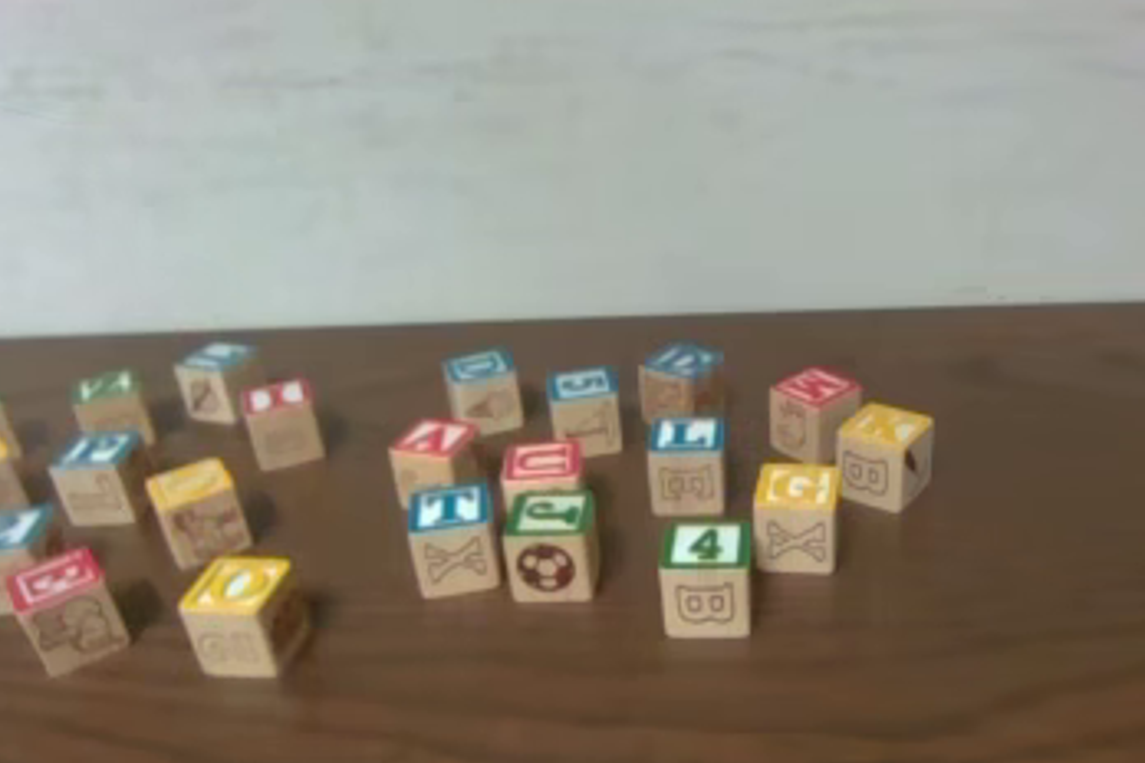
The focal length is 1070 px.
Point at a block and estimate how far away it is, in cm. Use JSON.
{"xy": [241, 610], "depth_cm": 35.6}
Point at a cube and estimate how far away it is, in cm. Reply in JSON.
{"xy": [883, 439], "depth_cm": 42.7}
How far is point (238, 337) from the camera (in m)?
0.640
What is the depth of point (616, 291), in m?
0.623
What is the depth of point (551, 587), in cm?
39.7
